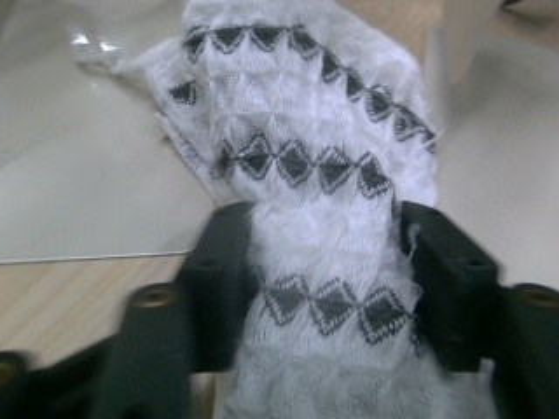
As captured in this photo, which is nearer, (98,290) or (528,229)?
(98,290)

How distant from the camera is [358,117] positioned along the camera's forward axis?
0.353 ft

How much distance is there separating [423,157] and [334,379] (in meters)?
0.072

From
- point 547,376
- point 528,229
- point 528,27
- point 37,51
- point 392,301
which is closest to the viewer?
point 547,376

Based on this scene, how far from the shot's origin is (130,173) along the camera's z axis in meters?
0.128

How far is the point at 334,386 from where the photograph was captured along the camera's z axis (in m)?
0.075

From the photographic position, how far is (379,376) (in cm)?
7.6

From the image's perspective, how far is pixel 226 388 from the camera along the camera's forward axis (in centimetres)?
7.6

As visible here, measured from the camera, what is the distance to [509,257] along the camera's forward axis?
12.2cm

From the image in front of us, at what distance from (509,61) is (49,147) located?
0.649ft

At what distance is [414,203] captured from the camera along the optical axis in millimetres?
98

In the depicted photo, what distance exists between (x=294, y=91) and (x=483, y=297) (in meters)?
0.071

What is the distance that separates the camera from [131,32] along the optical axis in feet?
0.531

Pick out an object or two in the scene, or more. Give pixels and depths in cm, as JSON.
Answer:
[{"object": "white knit cloth", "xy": [313, 229], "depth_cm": 9.0}]

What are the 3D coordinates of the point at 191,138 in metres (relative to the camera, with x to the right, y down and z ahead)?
(-0.027, -0.021, 0.116)

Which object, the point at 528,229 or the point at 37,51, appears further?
the point at 37,51

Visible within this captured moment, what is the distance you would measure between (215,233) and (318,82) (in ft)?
0.184

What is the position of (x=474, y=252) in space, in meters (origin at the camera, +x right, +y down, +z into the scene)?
(0.039, 0.009, 0.075)
